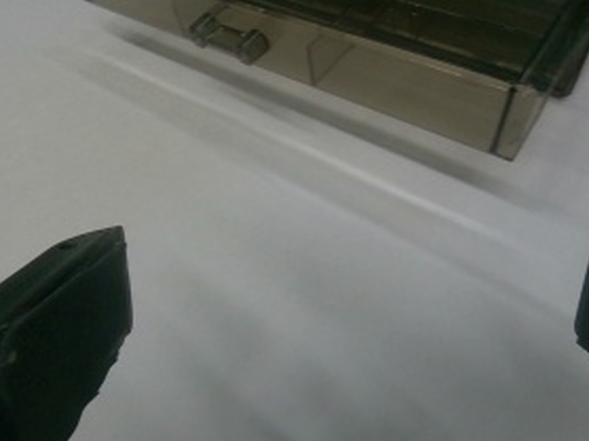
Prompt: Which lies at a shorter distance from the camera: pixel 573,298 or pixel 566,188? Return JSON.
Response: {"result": "pixel 573,298"}

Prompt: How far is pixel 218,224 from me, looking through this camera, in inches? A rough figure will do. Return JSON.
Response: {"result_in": 7}

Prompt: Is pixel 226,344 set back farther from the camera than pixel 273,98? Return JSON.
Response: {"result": false}

